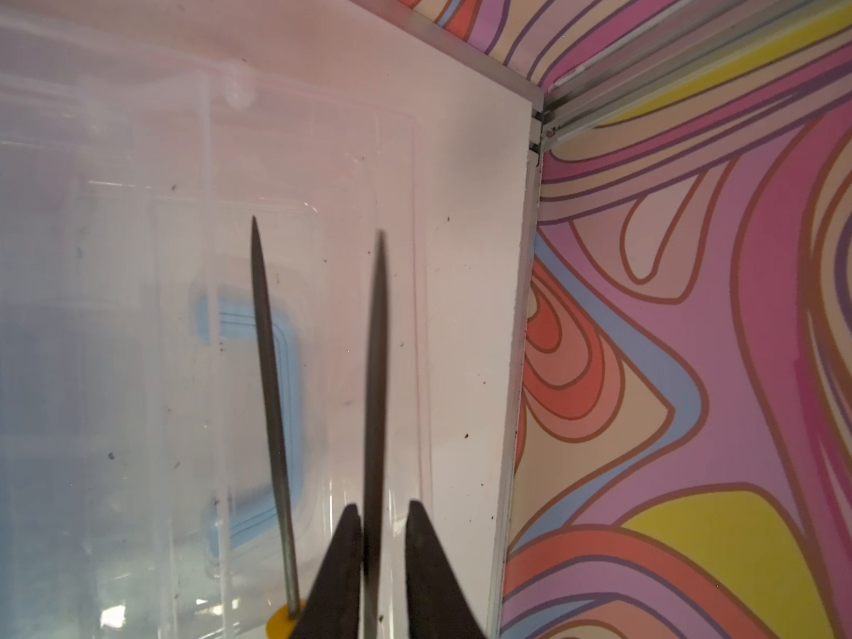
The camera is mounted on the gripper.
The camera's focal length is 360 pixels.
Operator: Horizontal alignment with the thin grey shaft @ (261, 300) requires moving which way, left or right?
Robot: left
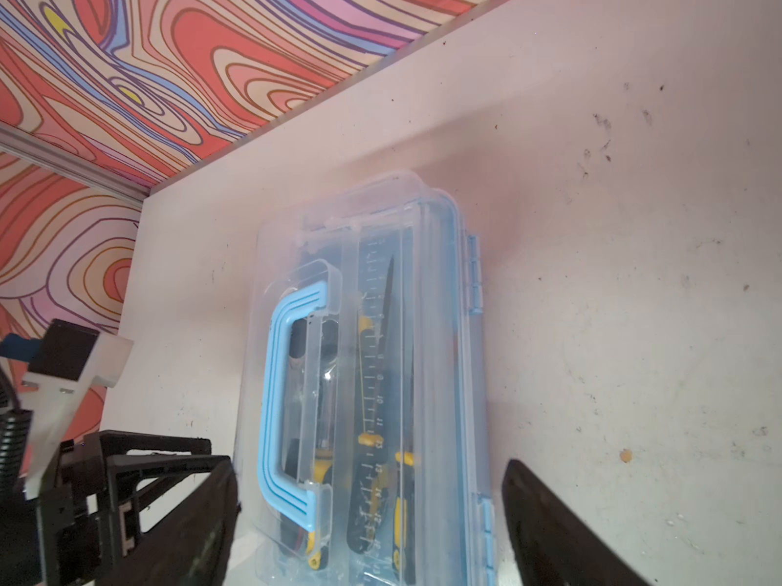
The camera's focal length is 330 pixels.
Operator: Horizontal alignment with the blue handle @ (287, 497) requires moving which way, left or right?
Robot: left
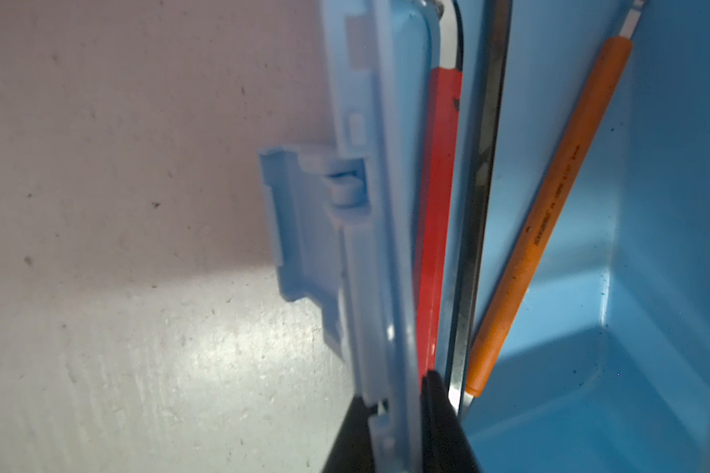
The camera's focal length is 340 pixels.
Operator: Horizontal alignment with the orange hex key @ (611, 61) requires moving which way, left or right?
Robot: right
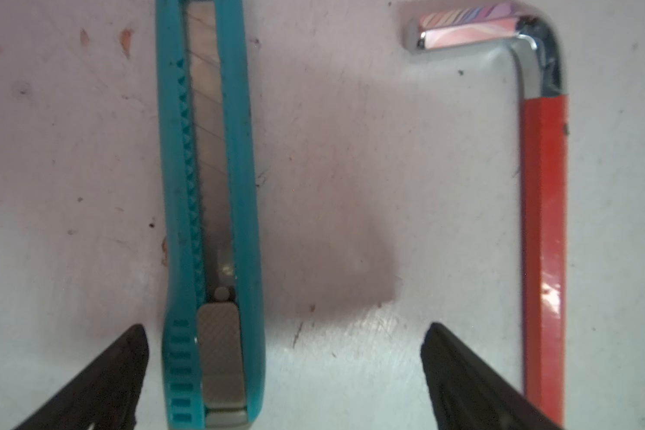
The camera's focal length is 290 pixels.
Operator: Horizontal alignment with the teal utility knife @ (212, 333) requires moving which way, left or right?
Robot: left
